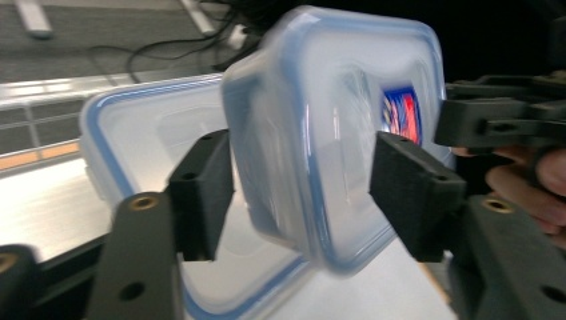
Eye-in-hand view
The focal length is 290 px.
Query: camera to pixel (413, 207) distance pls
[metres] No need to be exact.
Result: Seen from the camera, pixel (413, 207) lies at a depth of 0.08 m.
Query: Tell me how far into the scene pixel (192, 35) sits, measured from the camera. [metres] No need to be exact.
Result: The camera is separated from pixel (192, 35) by 1.56 m.
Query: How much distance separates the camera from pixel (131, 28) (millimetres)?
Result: From where the picture was taken, pixel (131, 28) is about 1367 mm away.
